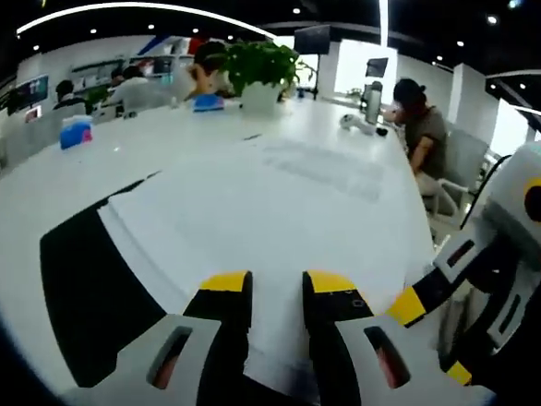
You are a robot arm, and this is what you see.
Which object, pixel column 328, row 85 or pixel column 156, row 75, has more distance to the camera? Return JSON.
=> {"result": "pixel column 328, row 85"}
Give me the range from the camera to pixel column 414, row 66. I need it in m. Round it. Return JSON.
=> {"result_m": 3.1}
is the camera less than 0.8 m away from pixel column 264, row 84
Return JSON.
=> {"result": true}
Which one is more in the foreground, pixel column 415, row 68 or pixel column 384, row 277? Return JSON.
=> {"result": "pixel column 384, row 277"}
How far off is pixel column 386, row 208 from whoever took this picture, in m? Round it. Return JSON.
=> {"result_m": 0.2}
